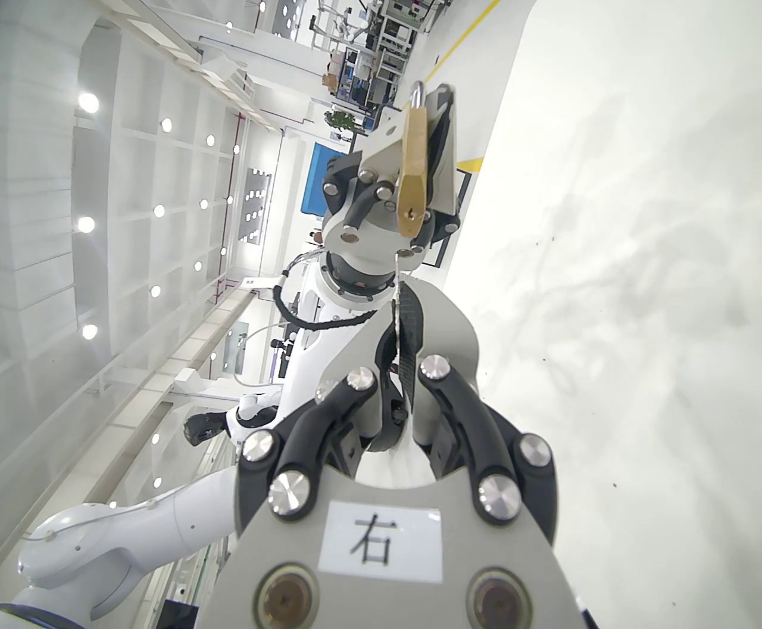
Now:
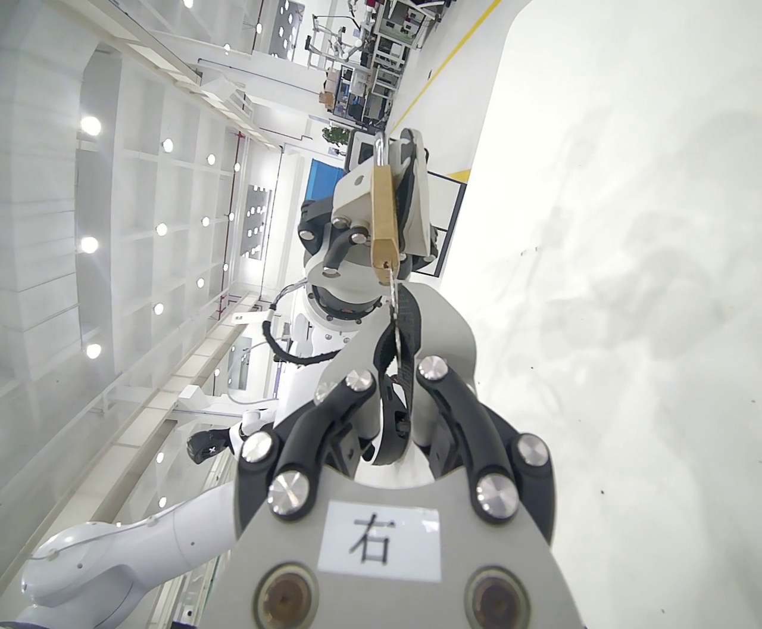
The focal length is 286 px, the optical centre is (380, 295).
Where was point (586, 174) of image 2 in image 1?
[602, 162]
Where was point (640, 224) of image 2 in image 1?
[656, 213]
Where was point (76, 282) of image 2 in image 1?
[72, 261]
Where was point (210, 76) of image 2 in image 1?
[211, 54]
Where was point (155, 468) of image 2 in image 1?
[151, 449]
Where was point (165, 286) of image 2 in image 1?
[162, 268]
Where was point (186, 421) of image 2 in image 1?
[181, 403]
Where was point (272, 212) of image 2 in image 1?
[271, 196]
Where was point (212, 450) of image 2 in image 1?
[208, 433]
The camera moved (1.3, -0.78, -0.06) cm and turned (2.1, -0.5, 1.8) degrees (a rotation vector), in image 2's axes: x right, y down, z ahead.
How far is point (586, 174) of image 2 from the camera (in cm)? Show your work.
In image 1: (602, 162)
Lens distortion: too large to triangulate
Depth by eye ≈ 25.8 cm
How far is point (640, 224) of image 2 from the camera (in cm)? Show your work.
In image 1: (656, 213)
Lens distortion: too large to triangulate
Depth by eye ≈ 20.2 cm
